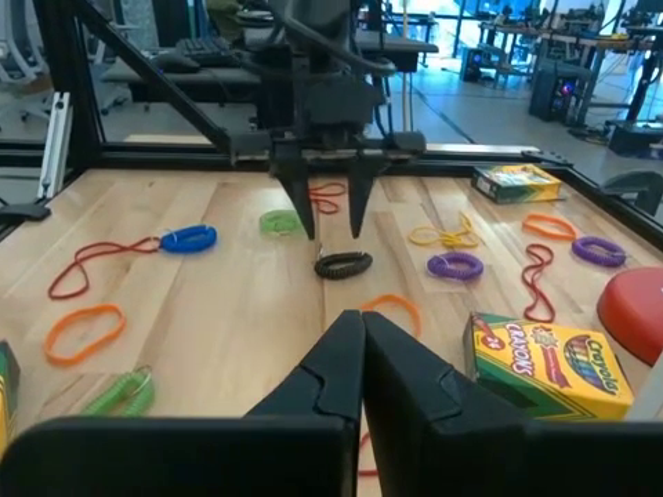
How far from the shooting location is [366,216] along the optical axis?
21.78 inches

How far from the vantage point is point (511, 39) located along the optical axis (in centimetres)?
470.7

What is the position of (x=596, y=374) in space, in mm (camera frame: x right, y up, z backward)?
(173, -83, -293)

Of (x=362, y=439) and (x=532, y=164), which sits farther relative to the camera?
(x=532, y=164)

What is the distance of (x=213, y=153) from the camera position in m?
0.680

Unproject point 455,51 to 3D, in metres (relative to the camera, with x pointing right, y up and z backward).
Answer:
(1.395, 2.223, -5.081)

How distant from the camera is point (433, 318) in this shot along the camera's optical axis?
0.381 meters

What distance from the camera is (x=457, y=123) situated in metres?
4.166

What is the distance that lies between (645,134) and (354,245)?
13.141 ft

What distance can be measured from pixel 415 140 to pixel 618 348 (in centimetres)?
24.5

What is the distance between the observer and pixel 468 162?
70.2 centimetres

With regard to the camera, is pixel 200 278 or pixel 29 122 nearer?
pixel 200 278

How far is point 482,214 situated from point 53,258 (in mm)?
488

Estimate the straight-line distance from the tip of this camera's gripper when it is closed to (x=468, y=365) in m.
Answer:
0.237

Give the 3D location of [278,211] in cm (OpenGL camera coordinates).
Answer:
(-6.4, 4.4, -54.3)

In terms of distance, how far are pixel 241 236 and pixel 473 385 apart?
0.439m

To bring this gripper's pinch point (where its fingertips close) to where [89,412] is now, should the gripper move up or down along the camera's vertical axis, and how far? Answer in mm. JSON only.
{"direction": "down", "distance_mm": 83}

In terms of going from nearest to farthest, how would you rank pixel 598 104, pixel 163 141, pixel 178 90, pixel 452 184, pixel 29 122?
pixel 178 90
pixel 452 184
pixel 163 141
pixel 29 122
pixel 598 104

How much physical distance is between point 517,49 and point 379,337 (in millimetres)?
5475

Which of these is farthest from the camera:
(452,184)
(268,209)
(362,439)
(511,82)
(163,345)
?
(511,82)

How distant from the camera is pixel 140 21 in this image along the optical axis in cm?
401.7

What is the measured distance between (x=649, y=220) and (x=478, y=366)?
1.303 feet

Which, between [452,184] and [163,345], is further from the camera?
[452,184]

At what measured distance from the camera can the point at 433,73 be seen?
5.477 m

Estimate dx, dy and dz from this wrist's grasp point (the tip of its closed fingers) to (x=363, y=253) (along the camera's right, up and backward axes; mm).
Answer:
(23, 14, -347)

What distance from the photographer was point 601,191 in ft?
2.030

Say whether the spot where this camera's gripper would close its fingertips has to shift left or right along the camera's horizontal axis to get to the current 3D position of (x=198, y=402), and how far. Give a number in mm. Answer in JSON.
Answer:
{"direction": "left", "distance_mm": 96}
